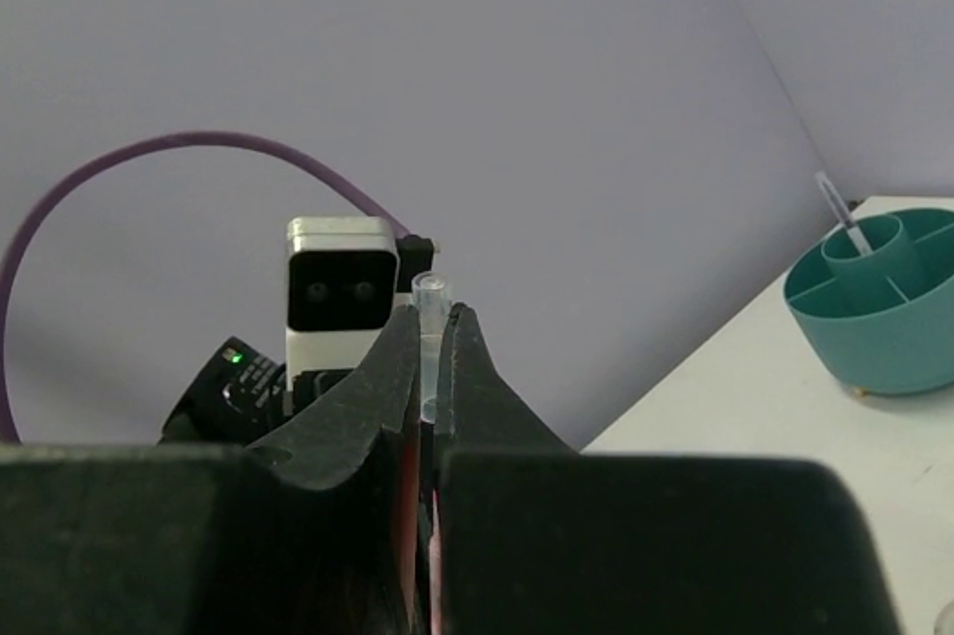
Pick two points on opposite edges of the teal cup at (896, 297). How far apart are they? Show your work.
True size: about 14.3 cm
Endpoints: (861, 219), (938, 388)
Size in pixels = sqrt((938 - 861)^2 + (388 - 219)^2) = 186 px
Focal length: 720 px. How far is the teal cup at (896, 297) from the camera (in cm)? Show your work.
Distance = focal length * true size / size in pixels = 720 * 14.3 / 186 = 55.4 cm
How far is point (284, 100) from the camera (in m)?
0.70
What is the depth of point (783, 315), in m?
0.75
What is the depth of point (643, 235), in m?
0.83
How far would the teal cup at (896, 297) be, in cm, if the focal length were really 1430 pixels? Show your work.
Distance = focal length * true size / size in pixels = 1430 * 14.3 / 186 = 109.9 cm
